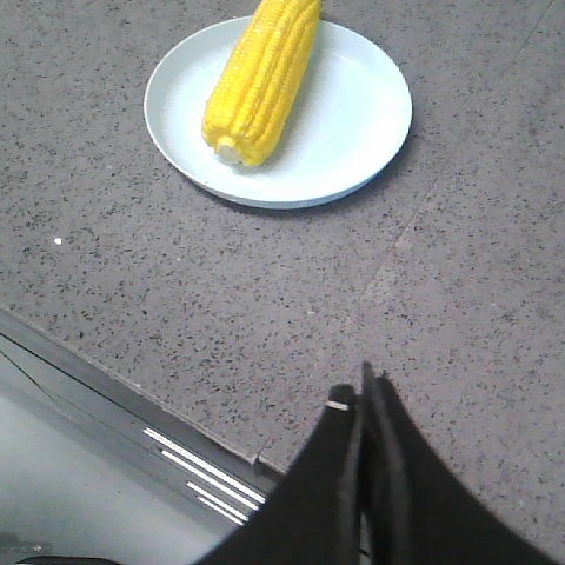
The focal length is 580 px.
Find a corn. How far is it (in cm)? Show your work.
Location: (248, 106)
Opposite edges: (227, 63), (297, 89)
Apparent size = √((297 − 227)² + (89 − 63)²) = 75 px
Actual size ≈ 4.9 cm
Distance = focal length × actual size ÷ apparent size = 580 × 4.9 ÷ 75 = 37.9 cm
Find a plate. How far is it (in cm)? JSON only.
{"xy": [349, 124], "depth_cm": 42.4}
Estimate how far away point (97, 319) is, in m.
0.33
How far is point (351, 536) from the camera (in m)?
0.07
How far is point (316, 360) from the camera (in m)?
0.33
